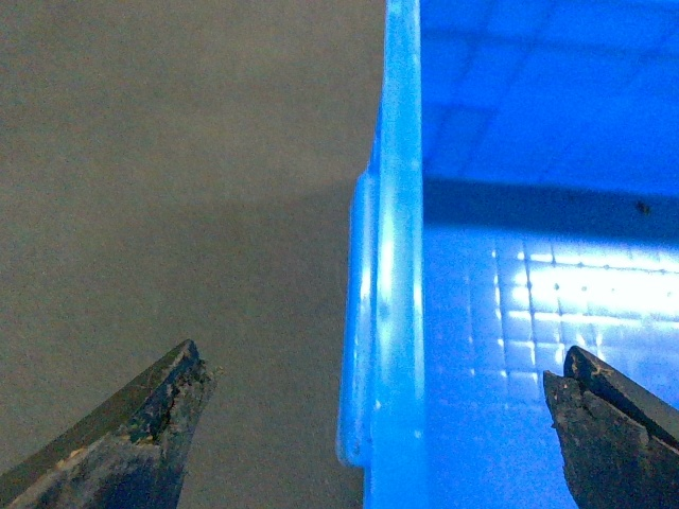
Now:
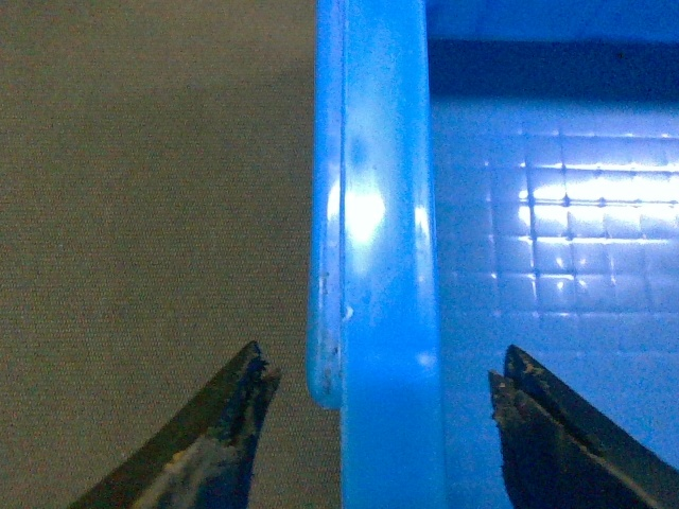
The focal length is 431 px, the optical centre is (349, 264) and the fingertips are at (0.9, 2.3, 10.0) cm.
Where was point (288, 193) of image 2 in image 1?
[305, 293]
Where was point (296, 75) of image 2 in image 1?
[316, 198]
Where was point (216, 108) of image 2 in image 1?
[253, 221]
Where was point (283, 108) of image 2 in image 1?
[305, 224]
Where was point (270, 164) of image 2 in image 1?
[292, 268]
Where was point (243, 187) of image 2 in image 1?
[270, 286]
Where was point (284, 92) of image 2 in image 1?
[307, 211]
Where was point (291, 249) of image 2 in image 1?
[306, 341]
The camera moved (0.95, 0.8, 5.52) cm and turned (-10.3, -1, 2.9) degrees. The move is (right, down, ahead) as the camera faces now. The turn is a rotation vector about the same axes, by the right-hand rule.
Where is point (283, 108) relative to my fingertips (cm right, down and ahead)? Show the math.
In image 1: (305, 224)
Lens distortion: small
With the camera's turn undone = (305, 224) rotated by (10.3, 1, -2.9) degrees = (307, 146)
Parallax in y = 146 - 108 = 38 px
Pixels from centre = 146 - 264 = -118 px
Depth = (focal length * move down - pixels from centre * move ahead) / parallax = (431 * 0.8 - (-118) * 5.52) / 38 = (344.8 - (-651.36)) / 38 = 996.16 / 38 = 26.2 cm
Right of the camera = (x - centre x) * depth / focal length = (283 - 349) * 26.2 / 431 = -4.0 cm
Down from the camera = (y - centre y) * depth / focal length = (108 - 264) * 26.2 / 431 = -9.5 cm
From the fingertips = (right, down, depth) - fingertips = (-4.0, -9.5, 26.2) - (0.9, 2.3, 10.0) = (-4.9, -11.8, 16.2) cm
Between the fingers? no
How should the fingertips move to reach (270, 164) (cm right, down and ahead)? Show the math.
In image 1: (292, 268)
Lens distortion: small
With the camera's turn undone = (292, 268) rotated by (10.3, 1, -2.9) degrees = (297, 193)
Parallax in y = 193 - 164 = 29 px
Pixels from centre = 193 - 264 = -71 px
Depth = (focal length * move down - pixels from centre * move ahead) / parallax = (431 * 0.8 - (-71) * 5.52) / 29 = (344.8 - (-391.92)) / 29 = 736.72 / 29 = 25.4 cm
Right of the camera = (x - centre x) * depth / focal length = (270 - 349) * 25.4 / 431 = -4.7 cm
Down from the camera = (y - centre y) * depth / focal length = (164 - 264) * 25.4 / 431 = -5.9 cm
From the fingertips = (right, down, depth) - fingertips = (-4.7, -5.9, 25.4) - (0.9, 2.3, 10.0) = (-5.6, -8.2, 15.4) cm
Between the fingers? no
